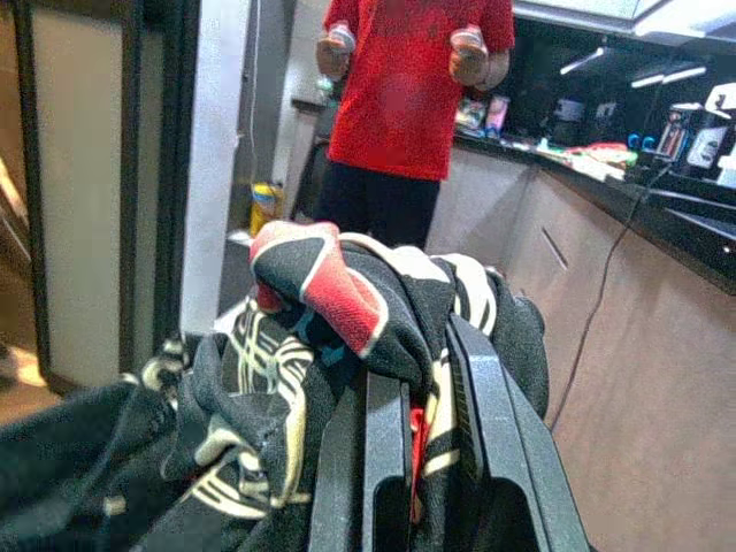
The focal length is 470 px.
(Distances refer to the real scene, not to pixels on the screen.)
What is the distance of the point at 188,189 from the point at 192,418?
1059 mm

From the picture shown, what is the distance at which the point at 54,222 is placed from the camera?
1.026 metres

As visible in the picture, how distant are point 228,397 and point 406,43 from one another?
1130 millimetres

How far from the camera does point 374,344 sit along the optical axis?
0.263 ft

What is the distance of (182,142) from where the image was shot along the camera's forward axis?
101.6cm

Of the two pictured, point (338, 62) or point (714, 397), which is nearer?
point (714, 397)

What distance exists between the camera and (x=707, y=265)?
599 mm

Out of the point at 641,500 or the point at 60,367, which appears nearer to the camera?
the point at 641,500

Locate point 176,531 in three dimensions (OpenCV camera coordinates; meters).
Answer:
(-0.035, 0.048, 0.088)

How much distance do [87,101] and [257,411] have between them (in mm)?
1052

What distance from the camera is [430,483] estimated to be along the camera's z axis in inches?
2.92

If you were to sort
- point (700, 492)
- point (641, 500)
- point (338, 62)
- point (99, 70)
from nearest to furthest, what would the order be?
1. point (700, 492)
2. point (641, 500)
3. point (99, 70)
4. point (338, 62)

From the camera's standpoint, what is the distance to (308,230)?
0.316 ft

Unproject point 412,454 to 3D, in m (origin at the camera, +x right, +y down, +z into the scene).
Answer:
(0.007, 0.027, 0.069)

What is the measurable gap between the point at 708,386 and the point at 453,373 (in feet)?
2.010

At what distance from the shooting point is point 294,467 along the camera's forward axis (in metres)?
0.080

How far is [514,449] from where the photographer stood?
69 millimetres
